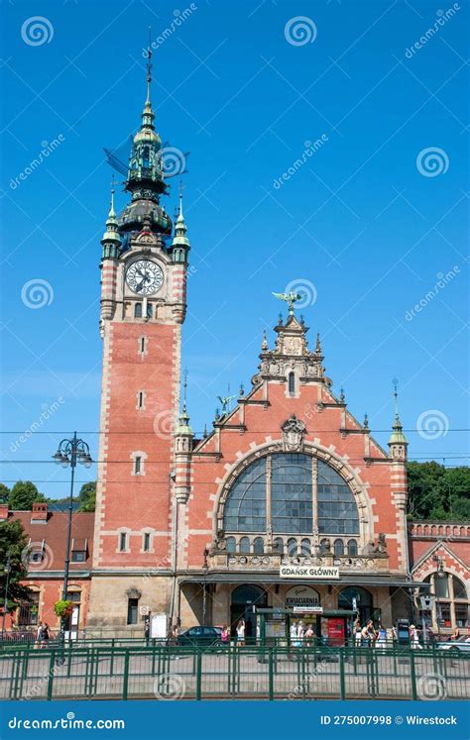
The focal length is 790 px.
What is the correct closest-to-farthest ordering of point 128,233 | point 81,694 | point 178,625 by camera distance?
point 81,694 < point 178,625 < point 128,233

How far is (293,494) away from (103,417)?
1199 centimetres

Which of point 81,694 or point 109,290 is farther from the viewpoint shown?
point 109,290

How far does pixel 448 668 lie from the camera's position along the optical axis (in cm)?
2166

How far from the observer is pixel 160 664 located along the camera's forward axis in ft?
73.2

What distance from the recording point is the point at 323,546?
4506cm

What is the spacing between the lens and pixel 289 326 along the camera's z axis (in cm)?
4834

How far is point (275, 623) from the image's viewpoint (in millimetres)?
39406

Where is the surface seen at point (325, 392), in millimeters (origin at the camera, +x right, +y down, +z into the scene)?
(5512, 1385, 48062)

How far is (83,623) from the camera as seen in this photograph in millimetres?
48625

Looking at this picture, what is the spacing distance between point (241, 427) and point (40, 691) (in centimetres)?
2721

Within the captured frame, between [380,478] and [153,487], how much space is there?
13.4m

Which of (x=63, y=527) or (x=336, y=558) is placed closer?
(x=336, y=558)

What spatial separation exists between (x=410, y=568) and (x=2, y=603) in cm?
2373

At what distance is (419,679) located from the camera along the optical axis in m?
21.1

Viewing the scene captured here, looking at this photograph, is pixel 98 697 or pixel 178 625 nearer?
pixel 98 697

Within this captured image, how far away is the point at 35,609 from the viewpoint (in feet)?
161

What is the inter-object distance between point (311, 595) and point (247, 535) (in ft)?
15.9

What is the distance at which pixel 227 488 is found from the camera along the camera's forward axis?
45188 millimetres

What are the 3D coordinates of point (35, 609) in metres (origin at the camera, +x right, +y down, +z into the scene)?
(-12.42, 14.92, 49.19)

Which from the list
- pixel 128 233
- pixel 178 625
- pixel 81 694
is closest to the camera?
pixel 81 694

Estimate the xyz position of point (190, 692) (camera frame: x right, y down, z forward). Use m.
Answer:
(-1.16, 8.52, 20.84)

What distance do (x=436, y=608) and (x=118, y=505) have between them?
63.1 feet
